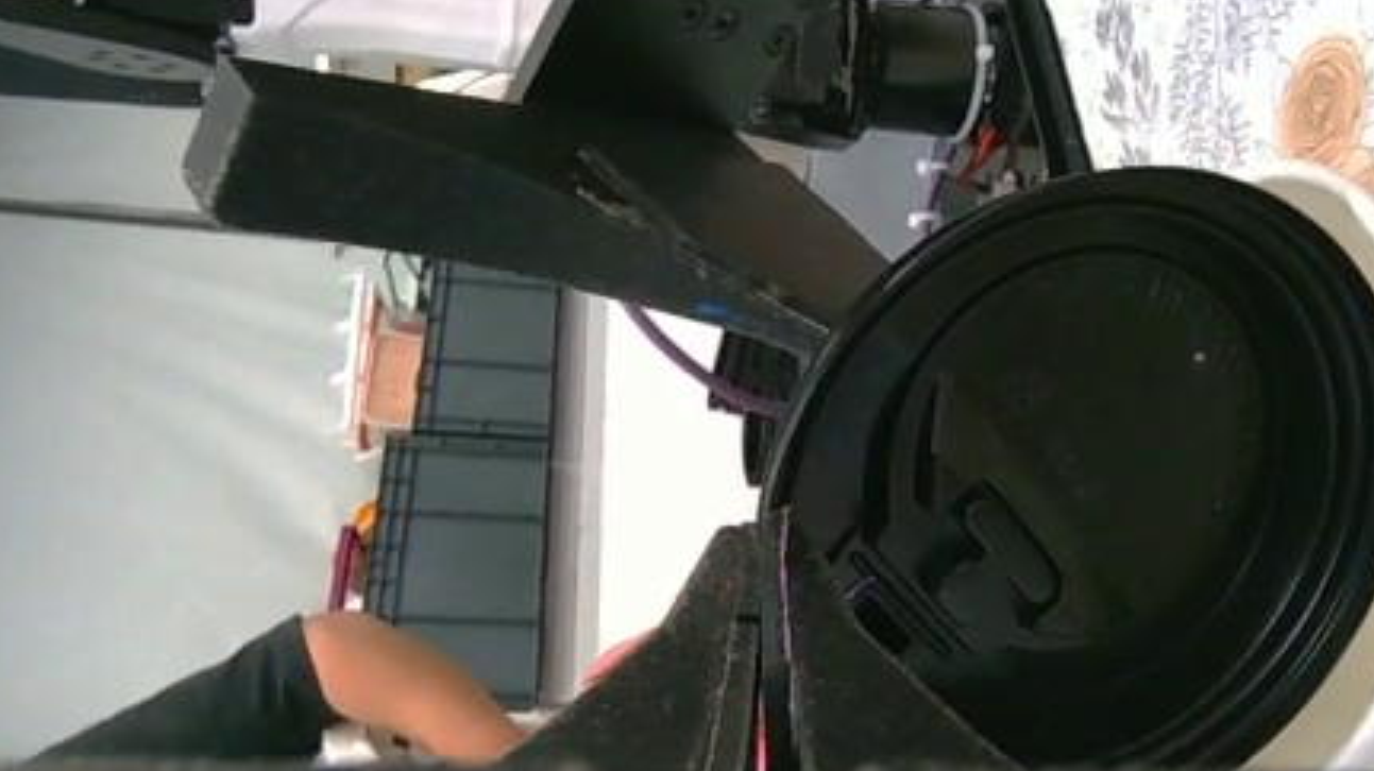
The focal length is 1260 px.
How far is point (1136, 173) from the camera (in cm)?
15.1
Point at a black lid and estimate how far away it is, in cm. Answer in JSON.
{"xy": [1091, 460], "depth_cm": 16.3}
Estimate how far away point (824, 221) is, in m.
0.213
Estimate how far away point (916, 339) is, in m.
0.157
